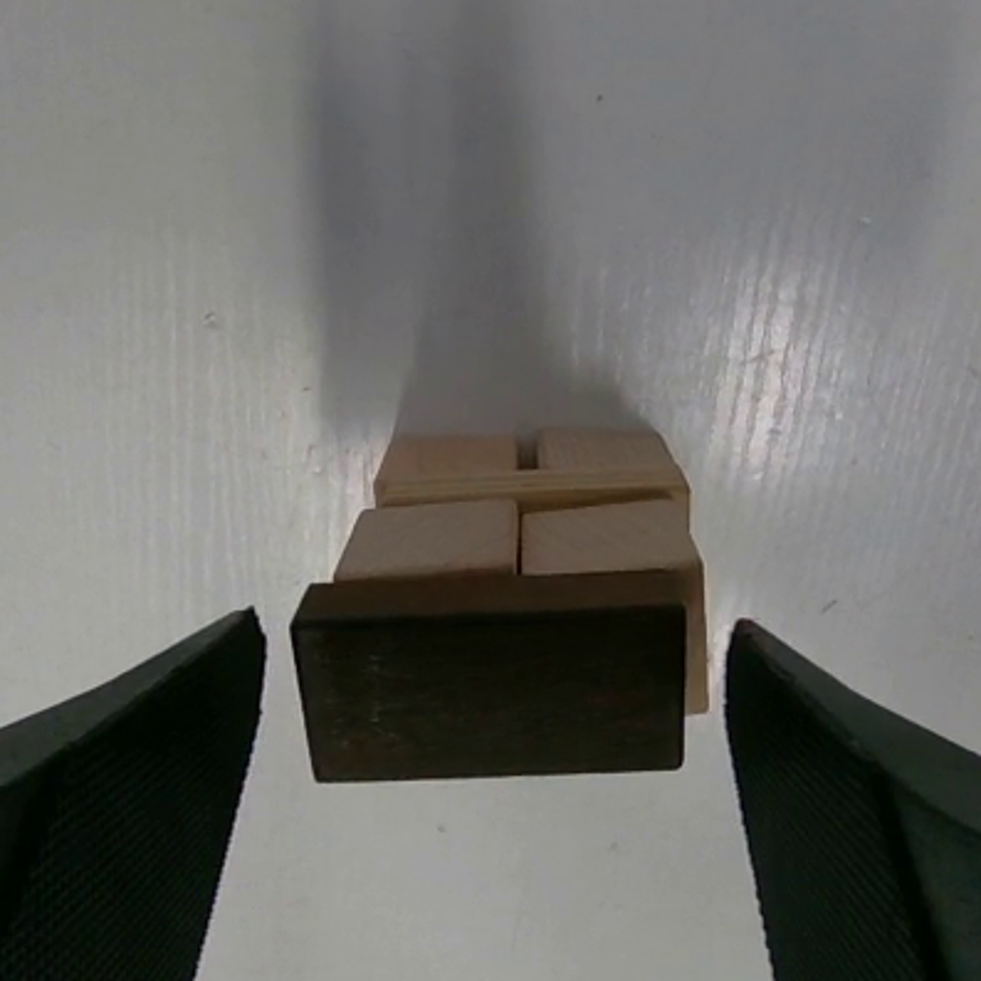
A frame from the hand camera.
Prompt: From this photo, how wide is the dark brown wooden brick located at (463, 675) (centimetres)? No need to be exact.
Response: Probably around 3 cm.

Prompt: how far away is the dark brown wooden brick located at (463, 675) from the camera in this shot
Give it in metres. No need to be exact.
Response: I'd estimate 0.15 m.

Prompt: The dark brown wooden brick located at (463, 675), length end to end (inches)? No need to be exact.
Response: Roughly 2 in.

